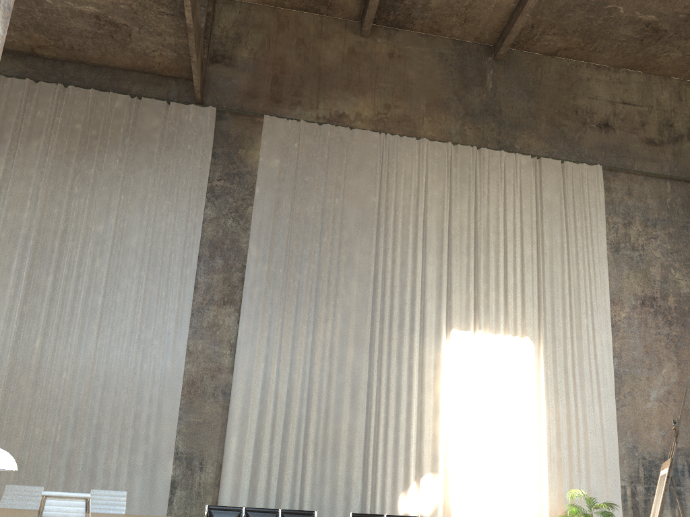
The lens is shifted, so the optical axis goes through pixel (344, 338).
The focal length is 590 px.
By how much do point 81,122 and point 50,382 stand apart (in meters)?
5.16

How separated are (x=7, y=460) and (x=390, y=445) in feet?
29.1

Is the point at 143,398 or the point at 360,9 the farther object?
the point at 360,9

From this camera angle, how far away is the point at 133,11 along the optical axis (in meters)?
10.7

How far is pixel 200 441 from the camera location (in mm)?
10753

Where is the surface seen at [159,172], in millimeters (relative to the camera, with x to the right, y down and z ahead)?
(-3648, -3262, 11638)

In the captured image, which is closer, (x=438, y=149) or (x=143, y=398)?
(x=143, y=398)

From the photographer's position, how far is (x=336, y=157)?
1242cm

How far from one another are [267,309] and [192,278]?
60.6 inches

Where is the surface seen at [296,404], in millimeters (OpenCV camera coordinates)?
(-902, 1232, 11083)

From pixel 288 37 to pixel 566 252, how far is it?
773cm

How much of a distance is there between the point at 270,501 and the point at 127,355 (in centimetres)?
369

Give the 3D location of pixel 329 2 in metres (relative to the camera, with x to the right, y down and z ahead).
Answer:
(-0.35, -7.40, 13.02)

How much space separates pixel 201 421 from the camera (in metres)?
10.8

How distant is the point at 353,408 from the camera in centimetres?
1120

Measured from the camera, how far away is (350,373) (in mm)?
11371

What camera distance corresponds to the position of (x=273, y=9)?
13215mm

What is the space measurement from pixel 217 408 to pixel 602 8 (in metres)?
11.7

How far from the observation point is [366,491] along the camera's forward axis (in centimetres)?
1083

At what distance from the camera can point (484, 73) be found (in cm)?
1377

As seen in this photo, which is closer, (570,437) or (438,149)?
(570,437)

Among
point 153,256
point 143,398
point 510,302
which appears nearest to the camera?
point 143,398

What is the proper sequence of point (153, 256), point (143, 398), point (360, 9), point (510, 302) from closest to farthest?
point (143, 398)
point (153, 256)
point (510, 302)
point (360, 9)
